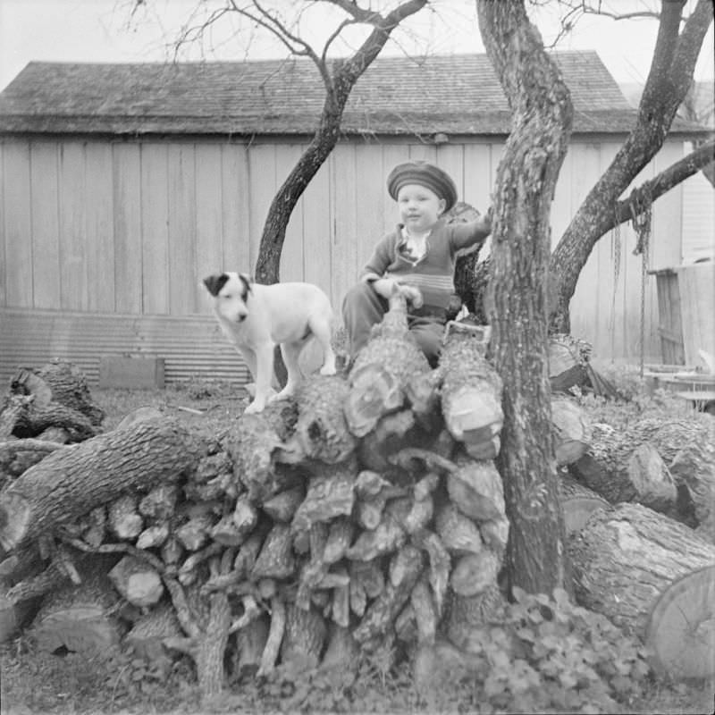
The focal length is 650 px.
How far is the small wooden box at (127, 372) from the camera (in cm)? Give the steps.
Endpoints: (99, 372), (165, 372)
Physical span ≈ 40.1 cm
Span in the image = 165 - 99 = 66 px
Depth = focal length · physical span / span in the image = 650 · 40.1 / 66 = 394.9 cm
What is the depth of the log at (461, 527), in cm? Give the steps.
Endpoints: (436, 514), (480, 550)
Physical span ≈ 21.6 cm
Span in the image = √((480 - 436)² + (550 - 514)²) = 57 px
Depth = focal length · physical span / span in the image = 650 · 21.6 / 57 = 246.3 cm
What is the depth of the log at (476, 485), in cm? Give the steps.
Endpoints: (476, 460), (476, 521)
Physical span ≈ 23.0 cm
Span in the image = 521 - 460 = 61 px
Depth = focal length · physical span / span in the image = 650 · 23.0 / 61 = 245.1 cm
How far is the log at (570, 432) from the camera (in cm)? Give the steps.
Endpoints: (561, 396), (568, 466)
Physical span ≈ 33.8 cm
Span in the image = √((568 - 561)² + (466 - 396)²) = 70 px
Depth = focal length · physical span / span in the image = 650 · 33.8 / 70 = 313.9 cm
